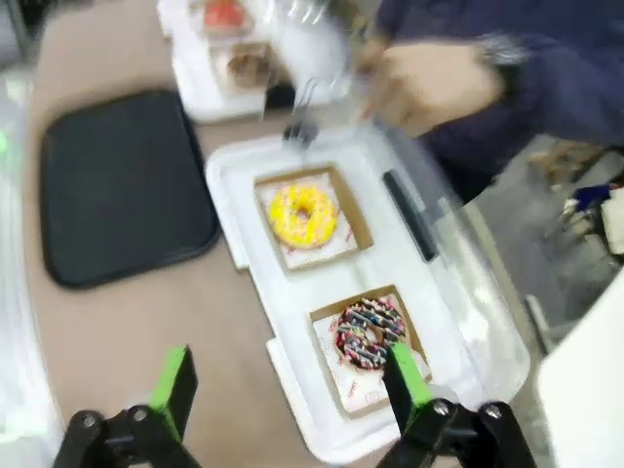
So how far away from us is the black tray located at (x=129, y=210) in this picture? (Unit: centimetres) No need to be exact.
approx. 45 centimetres

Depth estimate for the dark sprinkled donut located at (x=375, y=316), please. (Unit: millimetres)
approx. 431 millimetres

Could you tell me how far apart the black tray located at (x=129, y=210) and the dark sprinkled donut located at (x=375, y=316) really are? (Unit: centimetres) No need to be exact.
approx. 37 centimetres

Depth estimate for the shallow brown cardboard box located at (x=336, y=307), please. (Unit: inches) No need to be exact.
approx. 17 inches

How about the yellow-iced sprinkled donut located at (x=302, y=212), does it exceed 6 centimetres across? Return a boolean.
true

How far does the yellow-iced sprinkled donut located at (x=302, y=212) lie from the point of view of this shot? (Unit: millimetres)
approx. 484 millimetres

